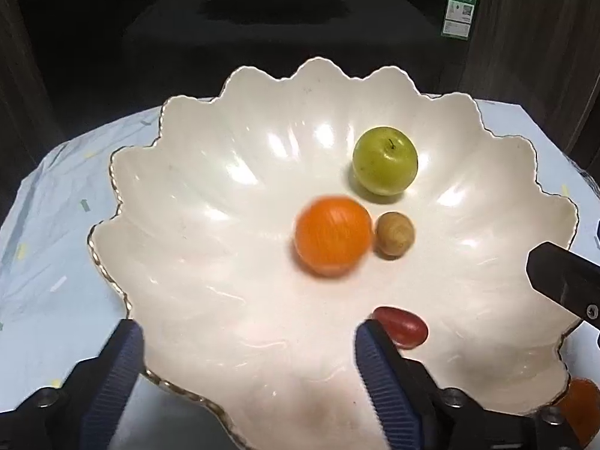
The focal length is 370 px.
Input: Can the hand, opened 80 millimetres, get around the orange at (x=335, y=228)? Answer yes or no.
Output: yes
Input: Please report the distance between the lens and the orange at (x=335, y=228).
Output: roughly 204 millimetres
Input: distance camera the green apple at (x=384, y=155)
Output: roughly 228 millimetres
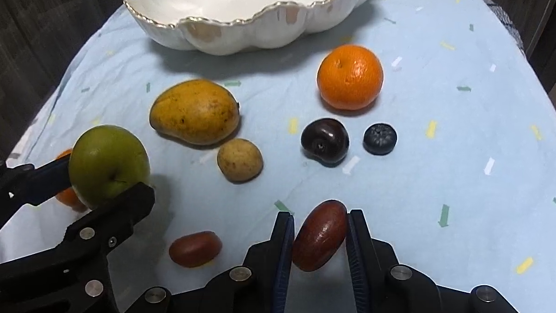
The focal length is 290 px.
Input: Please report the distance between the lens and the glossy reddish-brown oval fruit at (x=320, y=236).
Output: roughly 106 millimetres
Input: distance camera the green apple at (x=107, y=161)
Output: roughly 109 millimetres
